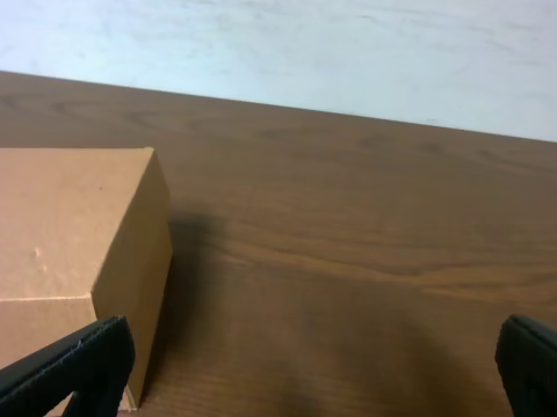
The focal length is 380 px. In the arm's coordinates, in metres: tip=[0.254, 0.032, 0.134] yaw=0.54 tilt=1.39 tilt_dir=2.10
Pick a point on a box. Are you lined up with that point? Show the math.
Box: at (58, 243)
Going straight down, the gripper lands: below the picture
Gap right in the picture ≈ -0.117 m
Gap up in the picture ≈ 0.075 m
Picture right, in the arm's axes = (cos(yaw), sin(yaw)) = (cos(0.54), sin(0.54)) = (0.858, 0.514)
Picture up, in the arm's axes = (-sin(yaw), cos(yaw)) = (-0.514, 0.858)
Move = gap right · picture right + gap up · picture up = -0.117 · (0.858, 0.514) + 0.075 · (-0.514, 0.858) = (-0.139, 0.004) m
Target = tip + move = (0.254, 0.032) + (-0.139, 0.004) = (0.115, 0.036) m
Distance to move = √((-0.139)² + 0.004²) = 0.139 m
Lined up (within 0.02 m)? 0.139 ≥ 0.02, so no
